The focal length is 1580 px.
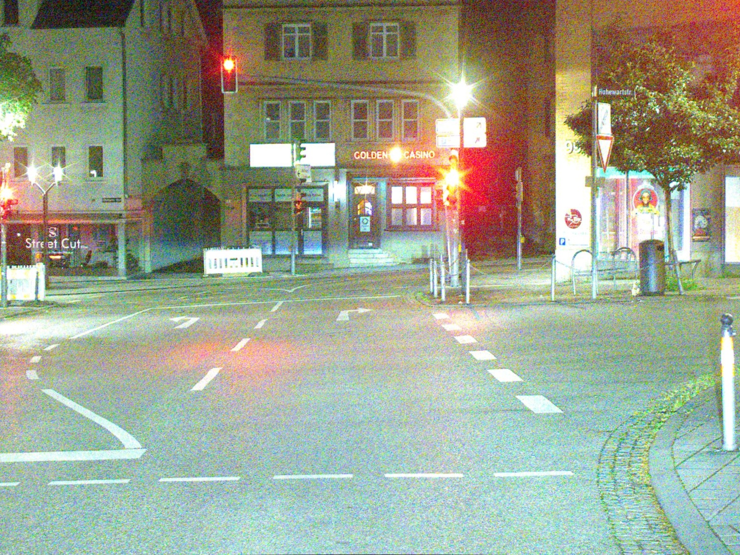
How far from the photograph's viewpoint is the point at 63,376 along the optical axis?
18789mm

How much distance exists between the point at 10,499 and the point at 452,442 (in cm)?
370

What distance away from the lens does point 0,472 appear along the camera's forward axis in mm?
10824

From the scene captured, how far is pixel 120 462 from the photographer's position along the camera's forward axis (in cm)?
1109

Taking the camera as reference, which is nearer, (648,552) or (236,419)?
(648,552)

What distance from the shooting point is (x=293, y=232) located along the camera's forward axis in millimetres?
63761

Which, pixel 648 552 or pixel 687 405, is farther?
pixel 687 405

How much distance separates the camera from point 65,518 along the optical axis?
8.80 metres

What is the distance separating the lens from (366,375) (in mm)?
17896

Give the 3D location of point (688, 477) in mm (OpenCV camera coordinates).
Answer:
(1974, 1231, 9842)

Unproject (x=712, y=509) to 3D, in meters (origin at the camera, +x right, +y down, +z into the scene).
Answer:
(1.88, 1.27, 8.75)

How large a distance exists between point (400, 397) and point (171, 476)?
5.16m

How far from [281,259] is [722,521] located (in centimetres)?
5547

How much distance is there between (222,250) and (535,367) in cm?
4333

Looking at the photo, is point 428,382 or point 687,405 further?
point 428,382

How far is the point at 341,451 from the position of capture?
37.8 feet

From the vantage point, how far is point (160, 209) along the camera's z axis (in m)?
64.1

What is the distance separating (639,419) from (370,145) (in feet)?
166

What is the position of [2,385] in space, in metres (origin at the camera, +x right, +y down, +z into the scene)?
(-4.10, 1.19, 17.65)

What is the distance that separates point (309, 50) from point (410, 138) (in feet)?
17.6

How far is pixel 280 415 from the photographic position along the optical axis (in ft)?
46.1

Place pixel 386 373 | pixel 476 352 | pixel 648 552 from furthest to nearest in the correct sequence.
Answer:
pixel 476 352 → pixel 386 373 → pixel 648 552

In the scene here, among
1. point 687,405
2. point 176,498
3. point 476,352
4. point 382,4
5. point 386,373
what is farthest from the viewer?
point 382,4
